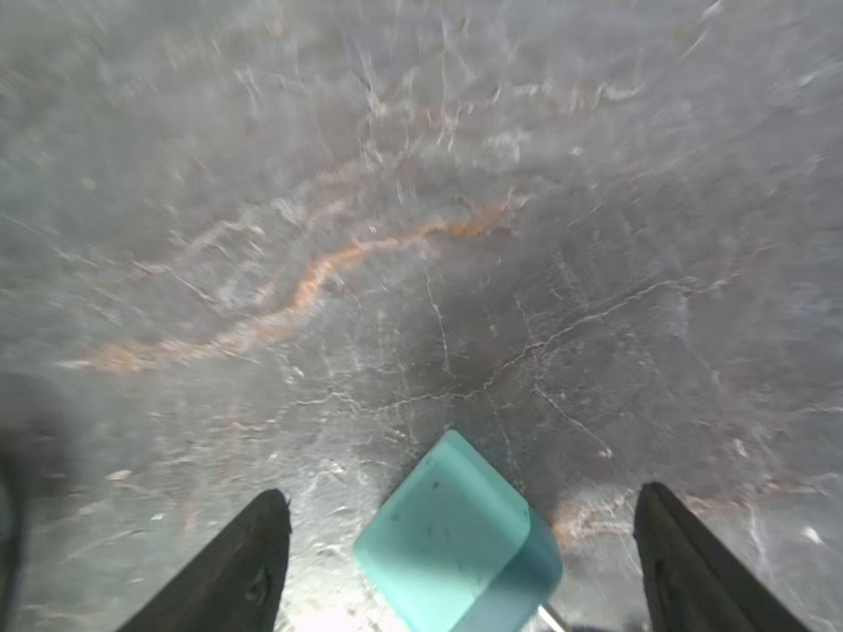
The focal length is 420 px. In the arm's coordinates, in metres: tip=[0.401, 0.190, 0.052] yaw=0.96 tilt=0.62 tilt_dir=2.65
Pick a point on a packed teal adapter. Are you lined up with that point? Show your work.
Packed teal adapter: pixel (456, 550)
Going straight down, the gripper lands at: (465, 495)
Error right in the image ≈ -0.003 m
Error up in the image ≈ -0.013 m
Image right, in the arm's axes = (cos(yaw), sin(yaw)) = (cos(0.96), sin(0.96)) = (0.574, 0.819)
Image up, in the arm's axes = (-sin(yaw), cos(yaw)) = (-0.819, 0.574)
Move = error right × image right + error up × image up = -0.003 × (0.574, 0.819) + (-0.013) × (-0.819, 0.574) = (0.009, -0.010) m
New position = tip + move = (0.401, 0.190) + (0.009, -0.010) = (0.410, 0.180) m
Length of the move = √(0.009² + (-0.010)²) = 0.013 m
Lined up (within 0.02 m)? 0.013 < 0.02, so yes
